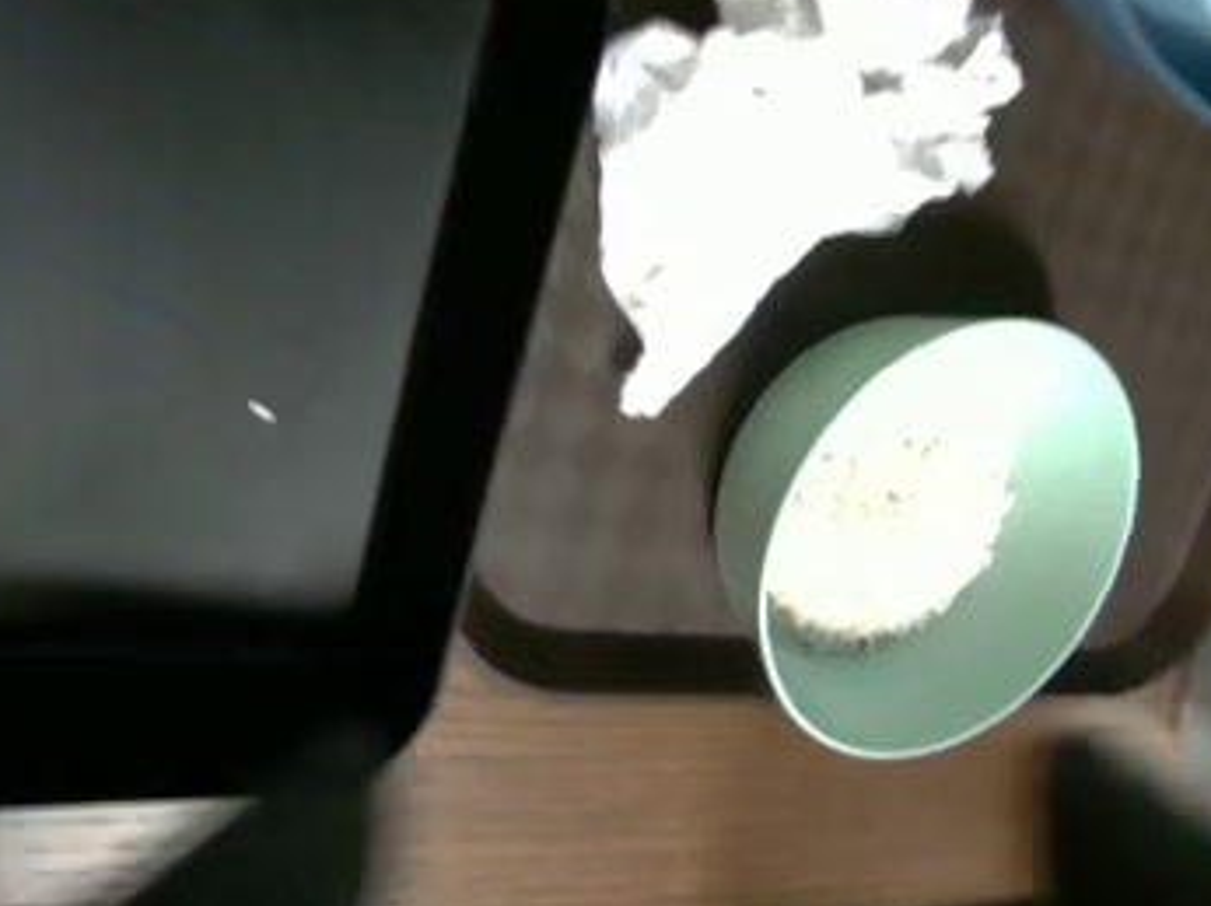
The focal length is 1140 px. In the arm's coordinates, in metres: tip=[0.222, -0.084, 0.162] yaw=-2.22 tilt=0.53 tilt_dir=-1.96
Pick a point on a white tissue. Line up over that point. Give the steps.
White tissue: at (792, 124)
Going straight down, the gripper lands at: (301, 312)
Gap right in the image ~ 0.101 m
Gap up in the image ~ 0.037 m
Image right, in the arm's axes = (cos(yaw), sin(yaw)) = (cos(-2.22), sin(-2.22)) = (-0.605, -0.797)
Image up, in the arm's axes = (-sin(yaw), cos(yaw)) = (0.797, -0.605)
Move = gap right * image right + gap up * image up = 0.101 * (-0.605, -0.797) + 0.037 * (0.797, -0.605) = (-0.032, -0.103) m
New position = tip + move = (0.222, -0.084) + (-0.032, -0.103) = (0.190, -0.187) m
Length of the move = sqrt((-0.032)**2 + (-0.103)**2) = 0.108 m
Already lined up (within 0.02 m)? 0.108 >= 0.02, so no
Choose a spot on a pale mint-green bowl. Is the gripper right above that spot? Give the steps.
Pale mint-green bowl: at (950, 666)
Going straight down, the gripper lands at: (301, 312)
Gap right in the image ~ 0.164 m
Gap up in the image ~ -0.119 m
Image right, in the arm's axes = (cos(yaw), sin(yaw)) = (cos(-2.22), sin(-2.22)) = (-0.605, -0.797)
Image up, in the arm's axes = (-sin(yaw), cos(yaw)) = (0.797, -0.605)
Move = gap right * image right + gap up * image up = 0.164 * (-0.605, -0.797) + (-0.119) * (0.797, -0.605) = (-0.194, -0.059) m
New position = tip + move = (0.222, -0.084) + (-0.194, -0.059) = (0.028, -0.143) m
Length of the move = sqrt((-0.194)**2 + (-0.059)**2) = 0.203 m
Lined up (within 0.02 m)? 0.203 >= 0.02, so no
